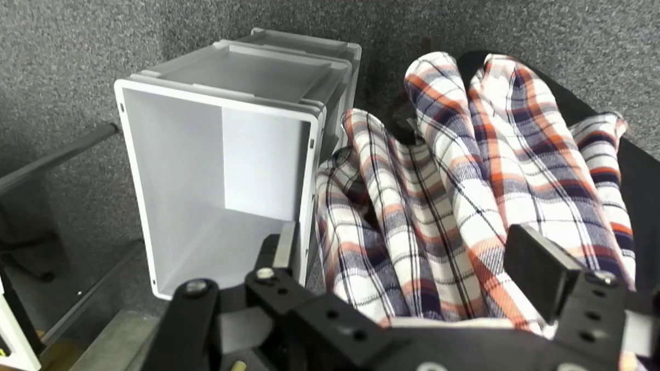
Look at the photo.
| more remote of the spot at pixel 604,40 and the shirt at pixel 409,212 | The spot at pixel 604,40. |
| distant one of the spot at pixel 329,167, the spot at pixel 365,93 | The spot at pixel 365,93. |
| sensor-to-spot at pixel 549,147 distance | 48.7 centimeters. |
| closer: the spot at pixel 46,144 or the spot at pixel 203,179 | The spot at pixel 203,179. |
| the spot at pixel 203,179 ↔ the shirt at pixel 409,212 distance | 82.2 centimeters. |
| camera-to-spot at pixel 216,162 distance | 119.4 centimeters. |
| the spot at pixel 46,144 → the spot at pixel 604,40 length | 226.1 centimeters. |
